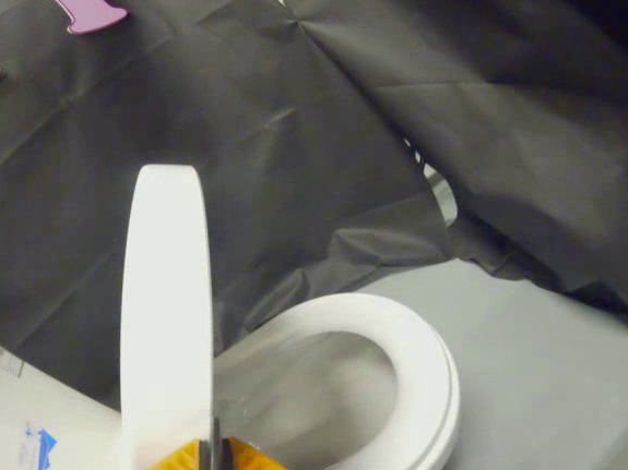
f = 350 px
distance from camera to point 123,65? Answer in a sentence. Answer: From the lens, point 123,65 is about 683 mm away.
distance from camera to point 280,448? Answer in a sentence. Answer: From the lens, point 280,448 is about 417 mm away.
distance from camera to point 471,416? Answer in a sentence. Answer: From the lens, point 471,416 is about 538 mm away.
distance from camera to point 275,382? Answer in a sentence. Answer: From the lens, point 275,382 is about 447 mm away.
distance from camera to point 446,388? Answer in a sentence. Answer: From the lens, point 446,388 is about 301 mm away.
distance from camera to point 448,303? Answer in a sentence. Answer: From the lens, point 448,303 is about 871 mm away.
